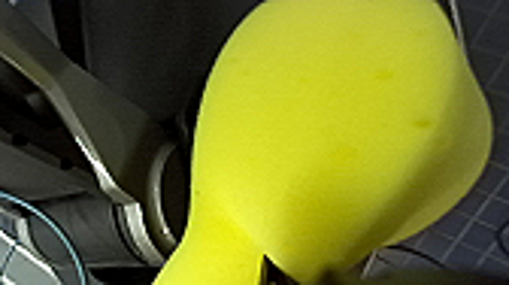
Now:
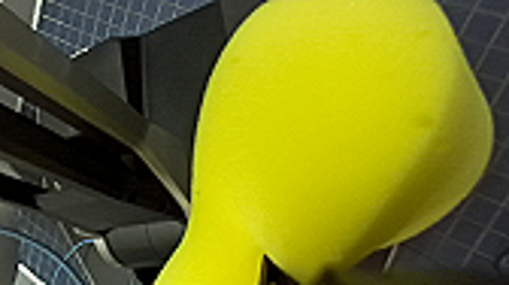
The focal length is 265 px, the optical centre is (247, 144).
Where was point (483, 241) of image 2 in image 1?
[485, 209]
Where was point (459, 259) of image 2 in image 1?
[457, 228]
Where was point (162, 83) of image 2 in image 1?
[106, 41]
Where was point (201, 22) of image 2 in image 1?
out of view
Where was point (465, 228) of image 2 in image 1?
[466, 197]
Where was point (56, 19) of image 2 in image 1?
out of view
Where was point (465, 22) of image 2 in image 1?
out of view
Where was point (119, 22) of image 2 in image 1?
out of view
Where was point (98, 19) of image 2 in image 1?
out of view
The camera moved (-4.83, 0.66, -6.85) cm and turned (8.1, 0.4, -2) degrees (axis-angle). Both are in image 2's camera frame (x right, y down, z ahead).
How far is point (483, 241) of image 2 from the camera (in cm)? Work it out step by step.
Match in image 1: (485, 209)
Lens distortion: small
With the camera's turn undone = (485, 209) rotated by (-8.1, -0.4, 2) degrees = (490, 259)
Shift in y = 259 - 241 = 18 px
Pixels from centre = 259 - 144 = 115 px
Depth = (focal length · move down - pixels from centre · move ahead) / shift = (265 · 0.66 - 115 · (-6.85)) / 18 = (174.9 - (-787.75)) / 18 = 962.65 / 18 = 53.5 cm
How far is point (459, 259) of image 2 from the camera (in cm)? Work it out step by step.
Match in image 1: (457, 228)
Lens distortion: small
With the camera's turn undone = (457, 228) rotated by (-8.1, -0.4, 2) degrees = (463, 279)
Shift in y = 279 - 259 = 20 px
Pixels from centre = 279 - 144 = 135 px
Depth = (focal length · move down - pixels from centre · move ahead) / shift = (265 · 0.66 - 135 · (-6.85)) / 20 = (174.9 - (-924.75)) / 20 = 1099.65 / 20 = 55.0 cm
